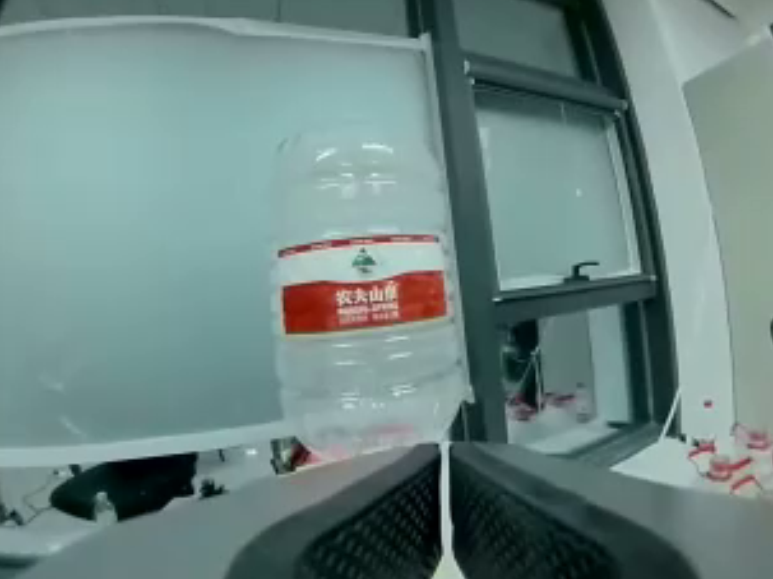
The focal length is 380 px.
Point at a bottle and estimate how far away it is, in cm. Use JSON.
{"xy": [368, 343], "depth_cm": 40.0}
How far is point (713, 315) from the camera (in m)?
1.23
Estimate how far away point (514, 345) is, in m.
1.66
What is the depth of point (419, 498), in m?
0.09
